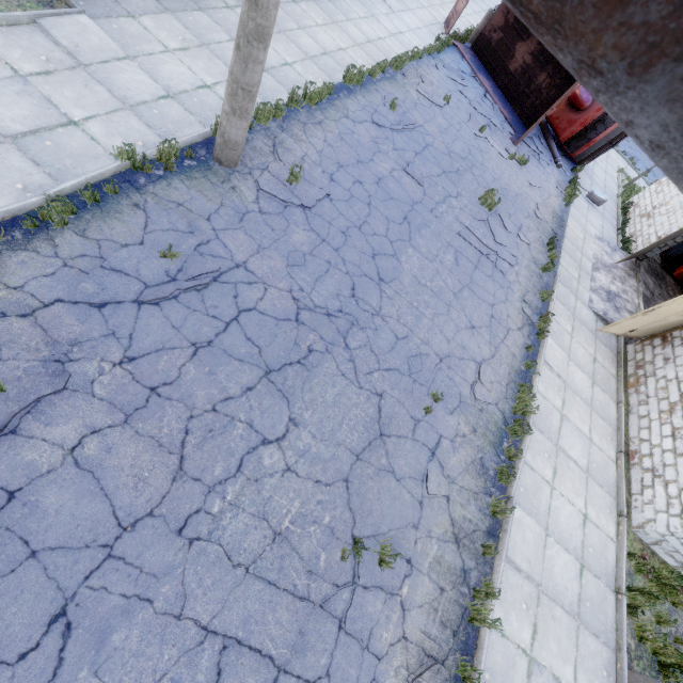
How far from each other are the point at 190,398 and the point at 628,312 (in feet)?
47.2

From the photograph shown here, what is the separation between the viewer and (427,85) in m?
12.8

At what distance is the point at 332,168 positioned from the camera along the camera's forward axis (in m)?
8.12

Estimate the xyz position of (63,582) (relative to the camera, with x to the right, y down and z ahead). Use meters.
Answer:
(-2.77, 2.40, 3.40)

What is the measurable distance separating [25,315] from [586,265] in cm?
1592

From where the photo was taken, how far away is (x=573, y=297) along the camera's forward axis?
11.3 metres

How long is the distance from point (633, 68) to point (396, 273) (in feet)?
24.0

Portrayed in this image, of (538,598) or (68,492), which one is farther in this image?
(538,598)

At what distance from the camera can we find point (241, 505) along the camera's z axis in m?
4.39

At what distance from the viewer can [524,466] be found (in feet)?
23.1

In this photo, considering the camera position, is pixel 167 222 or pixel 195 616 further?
pixel 167 222

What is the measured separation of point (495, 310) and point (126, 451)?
8.40m

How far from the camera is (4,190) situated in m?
4.61

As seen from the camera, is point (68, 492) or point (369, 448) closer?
point (68, 492)

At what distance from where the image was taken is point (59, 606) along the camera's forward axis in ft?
10.9

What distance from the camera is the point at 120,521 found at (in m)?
3.78

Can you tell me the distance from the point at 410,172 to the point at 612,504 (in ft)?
31.8

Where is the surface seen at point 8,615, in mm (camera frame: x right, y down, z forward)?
(-3080, 2528, 3154)

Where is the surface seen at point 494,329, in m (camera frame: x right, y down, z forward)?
(3.81, -0.31, 8.49)

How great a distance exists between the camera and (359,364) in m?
6.15

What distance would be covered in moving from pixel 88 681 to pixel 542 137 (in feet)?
74.7

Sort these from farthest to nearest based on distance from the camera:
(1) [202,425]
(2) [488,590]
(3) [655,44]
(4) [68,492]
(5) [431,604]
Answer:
(2) [488,590]
(5) [431,604]
(1) [202,425]
(4) [68,492]
(3) [655,44]

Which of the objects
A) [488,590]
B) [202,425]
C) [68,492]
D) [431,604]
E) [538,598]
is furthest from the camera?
[538,598]
